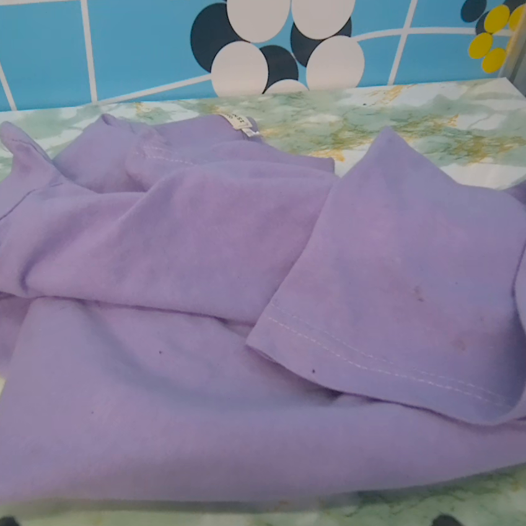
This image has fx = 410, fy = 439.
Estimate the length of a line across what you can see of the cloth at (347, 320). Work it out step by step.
Physical size ≈ 12.9 cm
Edge pixels: (343, 176), (353, 490)
Size in pixels = √((353 − 343)² + (490 − 176)²) = 314 px
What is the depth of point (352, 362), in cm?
17.1
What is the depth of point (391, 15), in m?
0.372
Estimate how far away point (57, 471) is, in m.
0.143
